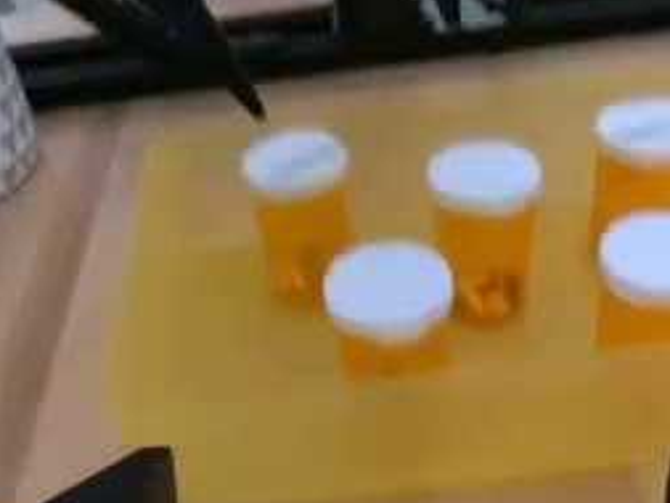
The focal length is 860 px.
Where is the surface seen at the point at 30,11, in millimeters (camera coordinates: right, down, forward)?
(-230, -179, 664)

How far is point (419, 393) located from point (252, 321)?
143 millimetres

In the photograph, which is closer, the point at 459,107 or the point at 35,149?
the point at 459,107

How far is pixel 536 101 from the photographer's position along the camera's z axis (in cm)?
40.5

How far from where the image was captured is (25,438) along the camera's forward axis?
1.148 feet

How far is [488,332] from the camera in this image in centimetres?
36.6

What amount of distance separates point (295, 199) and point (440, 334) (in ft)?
0.319

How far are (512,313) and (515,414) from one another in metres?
0.104

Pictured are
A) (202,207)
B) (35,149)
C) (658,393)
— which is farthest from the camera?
(35,149)

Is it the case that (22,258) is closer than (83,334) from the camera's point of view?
No

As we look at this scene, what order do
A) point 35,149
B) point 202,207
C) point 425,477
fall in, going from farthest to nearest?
1. point 35,149
2. point 202,207
3. point 425,477

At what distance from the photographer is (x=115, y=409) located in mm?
269

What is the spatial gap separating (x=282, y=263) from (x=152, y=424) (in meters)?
0.130

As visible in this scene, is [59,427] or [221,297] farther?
[221,297]

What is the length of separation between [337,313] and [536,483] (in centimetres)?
9.6

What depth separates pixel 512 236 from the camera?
1.127 feet

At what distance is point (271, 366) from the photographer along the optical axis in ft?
1.199

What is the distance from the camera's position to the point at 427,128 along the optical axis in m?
0.411

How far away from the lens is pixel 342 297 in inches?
11.57

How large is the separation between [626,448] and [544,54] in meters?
0.339

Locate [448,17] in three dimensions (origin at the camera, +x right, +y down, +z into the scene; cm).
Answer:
(3.8, -7.8, 29.4)

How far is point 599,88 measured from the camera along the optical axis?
1.320 feet

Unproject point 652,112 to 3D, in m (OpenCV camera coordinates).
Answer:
(0.132, -0.057, 0.362)
